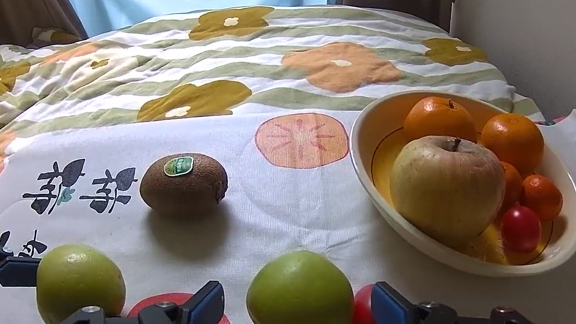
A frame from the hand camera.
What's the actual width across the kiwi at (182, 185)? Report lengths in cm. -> 4.4 centimetres
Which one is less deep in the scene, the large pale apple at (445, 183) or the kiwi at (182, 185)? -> The large pale apple
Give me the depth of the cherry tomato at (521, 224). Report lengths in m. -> 0.189 metres
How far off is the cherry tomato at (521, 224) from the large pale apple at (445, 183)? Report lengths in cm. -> 7.8 centimetres
